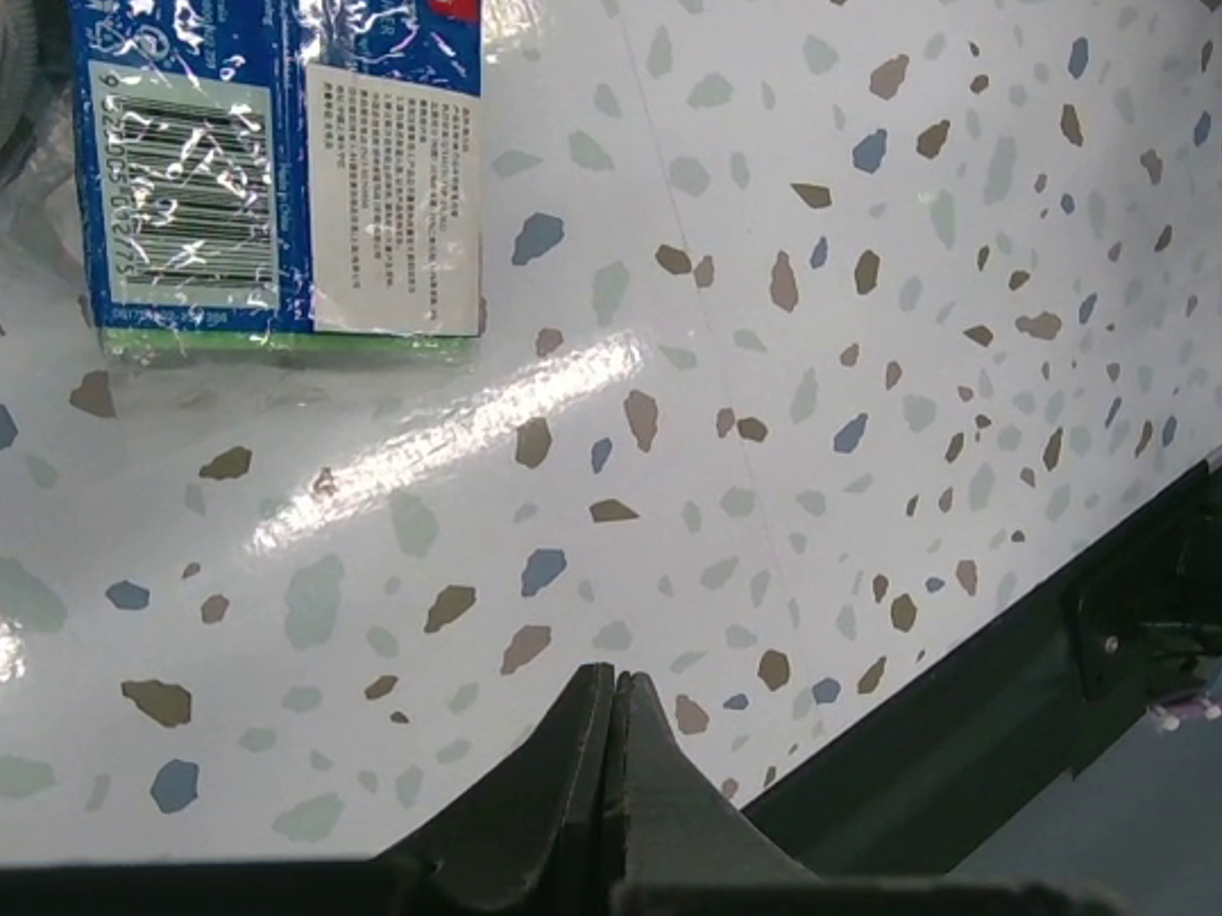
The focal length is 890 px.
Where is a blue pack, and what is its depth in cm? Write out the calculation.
Location: (282, 132)
Edges: (81, 169), (480, 162)
Size in pixels = sqrt((480 - 81)**2 + (169 - 162)**2) = 399 px
Physical size ~ 7.2 cm
Distance = focal length * physical size / size in pixels = 890 * 7.2 / 399 = 16.1 cm
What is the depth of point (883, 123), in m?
0.317
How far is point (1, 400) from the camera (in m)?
0.203
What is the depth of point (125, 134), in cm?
15.2
